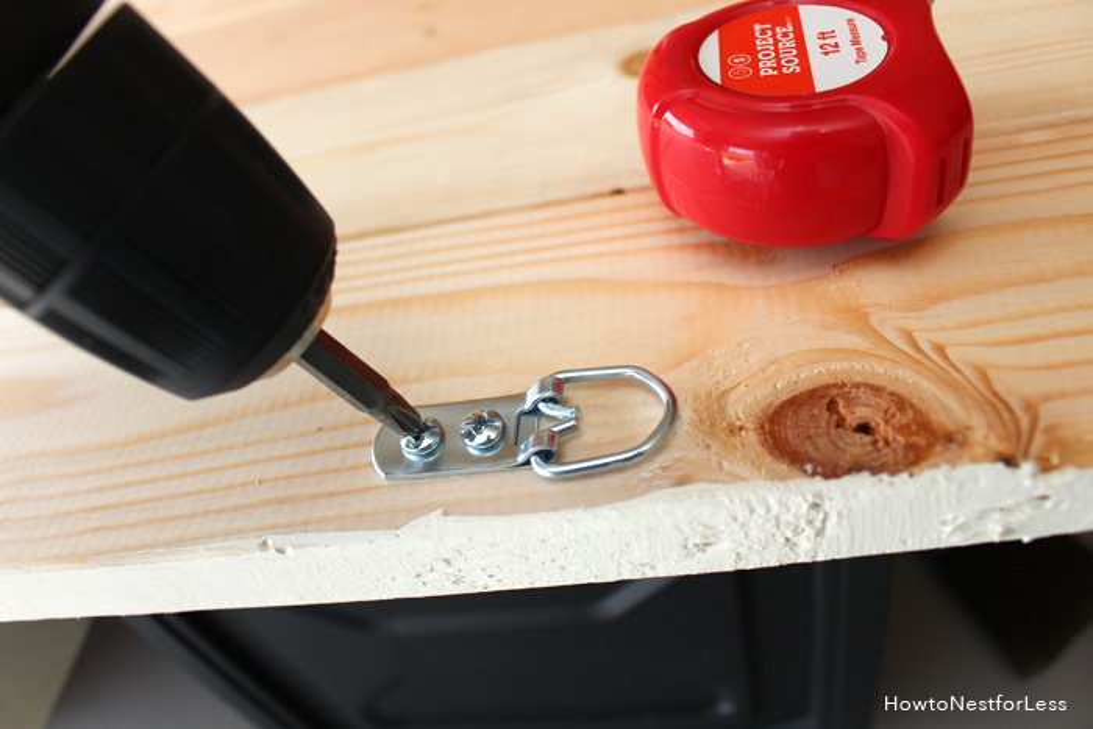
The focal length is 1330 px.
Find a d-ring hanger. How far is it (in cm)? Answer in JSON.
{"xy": [516, 431], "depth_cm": 26.4}
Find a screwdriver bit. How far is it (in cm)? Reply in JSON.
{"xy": [359, 384], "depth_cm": 25.3}
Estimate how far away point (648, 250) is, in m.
0.296
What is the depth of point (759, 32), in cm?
29.0
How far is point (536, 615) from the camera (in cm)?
33.6
